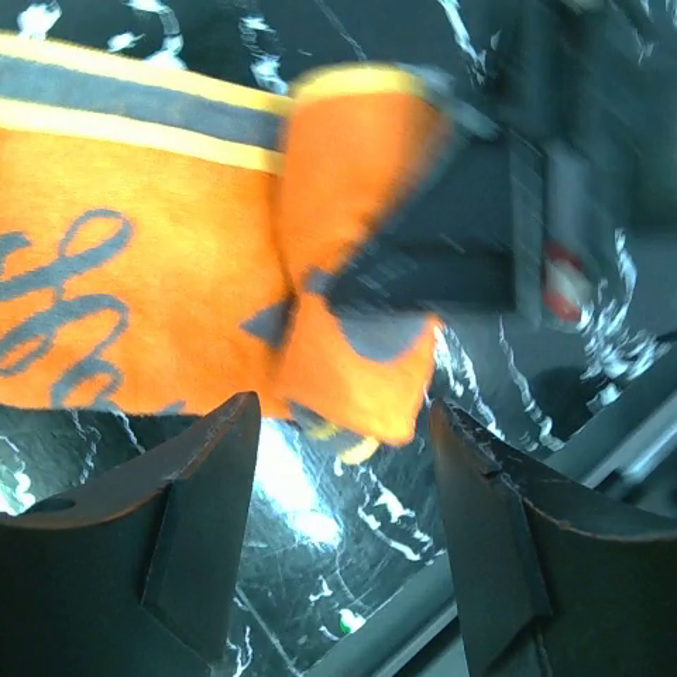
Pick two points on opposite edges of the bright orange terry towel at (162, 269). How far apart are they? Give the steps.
Physical size ≈ 13.9 cm
Opposite edges: (150, 412), (180, 72)
Apparent size = √((180 - 150)² + (412 - 72)²) = 341 px
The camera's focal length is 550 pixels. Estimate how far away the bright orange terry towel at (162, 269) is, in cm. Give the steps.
Distance = focal length · physical size / apparent size = 550 · 13.9 / 341 = 22.4 cm
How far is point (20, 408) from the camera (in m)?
0.207
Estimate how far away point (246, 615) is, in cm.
24.0
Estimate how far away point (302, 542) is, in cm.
24.9
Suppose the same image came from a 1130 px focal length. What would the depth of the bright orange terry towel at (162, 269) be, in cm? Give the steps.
Distance = focal length · physical size / apparent size = 1130 · 13.9 / 341 = 46.1 cm
